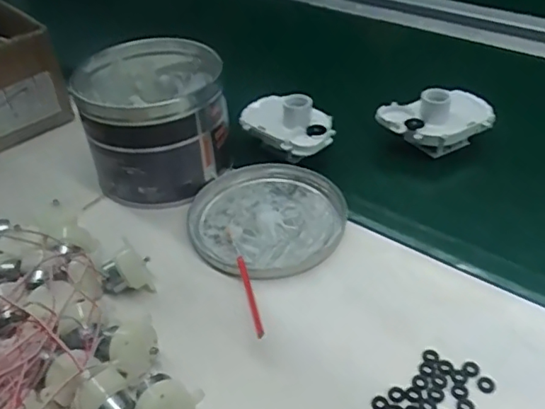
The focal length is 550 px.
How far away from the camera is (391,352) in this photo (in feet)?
1.178

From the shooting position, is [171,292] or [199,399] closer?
[199,399]

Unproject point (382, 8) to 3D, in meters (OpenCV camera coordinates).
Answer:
(0.175, -0.312, 0.872)

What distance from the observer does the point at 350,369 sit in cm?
34.9

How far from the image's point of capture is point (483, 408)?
32.9cm

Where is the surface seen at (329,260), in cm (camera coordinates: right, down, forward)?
(4.4, 4.4, 42.7)

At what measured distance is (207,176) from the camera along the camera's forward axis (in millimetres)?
487

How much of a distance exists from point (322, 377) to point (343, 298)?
7.0 cm

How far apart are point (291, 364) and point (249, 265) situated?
0.306 feet

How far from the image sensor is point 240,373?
1.139ft

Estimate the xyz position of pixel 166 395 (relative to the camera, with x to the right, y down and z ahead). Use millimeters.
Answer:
(-60, 108, 311)

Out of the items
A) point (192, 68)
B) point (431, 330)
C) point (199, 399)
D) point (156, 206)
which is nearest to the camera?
point (199, 399)

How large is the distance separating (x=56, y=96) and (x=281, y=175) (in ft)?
0.841

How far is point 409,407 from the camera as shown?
33.1 cm

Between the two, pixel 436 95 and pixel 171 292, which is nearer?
pixel 171 292

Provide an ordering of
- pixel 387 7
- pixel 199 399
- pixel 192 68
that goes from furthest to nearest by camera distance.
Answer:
1. pixel 387 7
2. pixel 192 68
3. pixel 199 399

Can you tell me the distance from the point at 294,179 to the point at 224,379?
215 mm

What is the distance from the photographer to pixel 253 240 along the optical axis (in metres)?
0.450

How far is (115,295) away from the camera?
0.407 meters

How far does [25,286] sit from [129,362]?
0.342 feet

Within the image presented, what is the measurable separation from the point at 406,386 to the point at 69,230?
0.269 metres

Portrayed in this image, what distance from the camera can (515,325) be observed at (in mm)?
371
